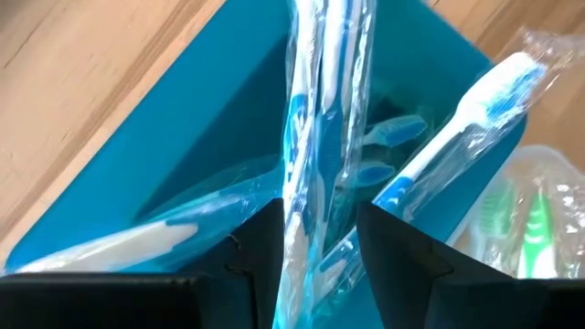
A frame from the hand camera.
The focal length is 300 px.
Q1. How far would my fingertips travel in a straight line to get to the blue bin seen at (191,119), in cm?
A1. 8.3cm

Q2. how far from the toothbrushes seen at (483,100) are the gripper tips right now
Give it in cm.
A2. 8.0cm

